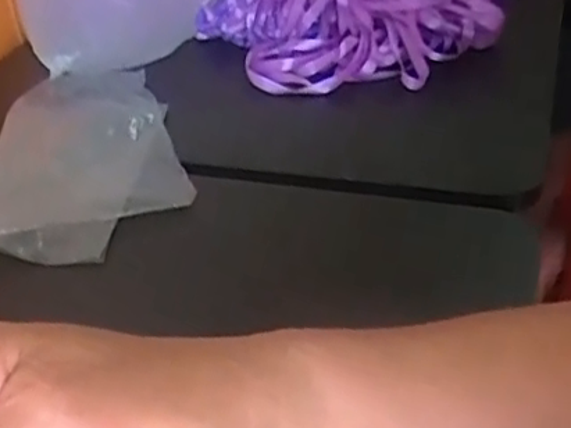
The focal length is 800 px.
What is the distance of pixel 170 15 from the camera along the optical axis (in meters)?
0.72

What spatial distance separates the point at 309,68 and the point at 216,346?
44.8cm

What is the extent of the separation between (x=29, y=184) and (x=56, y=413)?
0.38m

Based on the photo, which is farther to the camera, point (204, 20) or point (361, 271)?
point (204, 20)

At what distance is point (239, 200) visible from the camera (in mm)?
574

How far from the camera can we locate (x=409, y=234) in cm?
56.7

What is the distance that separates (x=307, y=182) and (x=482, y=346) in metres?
0.27

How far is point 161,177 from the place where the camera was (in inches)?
21.67

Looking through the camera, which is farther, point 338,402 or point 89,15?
point 89,15

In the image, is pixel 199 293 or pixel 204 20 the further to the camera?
pixel 204 20

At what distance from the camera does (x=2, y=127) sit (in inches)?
24.16

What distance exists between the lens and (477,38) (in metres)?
0.68

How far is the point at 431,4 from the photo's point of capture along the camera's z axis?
2.188 feet

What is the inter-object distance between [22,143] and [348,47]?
0.903ft

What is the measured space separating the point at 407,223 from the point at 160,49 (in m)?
0.30

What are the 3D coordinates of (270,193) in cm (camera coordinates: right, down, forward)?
(-1.1, -1.4, 55.9)

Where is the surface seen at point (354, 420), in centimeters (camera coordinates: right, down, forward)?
(2.2, 6.7, 26.0)

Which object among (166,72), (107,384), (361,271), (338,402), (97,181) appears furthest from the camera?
(166,72)

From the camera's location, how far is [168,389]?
0.22m

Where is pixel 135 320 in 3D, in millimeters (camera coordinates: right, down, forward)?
(-128, 91, 679)

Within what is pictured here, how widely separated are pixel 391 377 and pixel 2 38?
635mm

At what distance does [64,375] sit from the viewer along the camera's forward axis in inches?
7.98

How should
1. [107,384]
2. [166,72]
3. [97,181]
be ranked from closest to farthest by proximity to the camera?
[107,384], [97,181], [166,72]
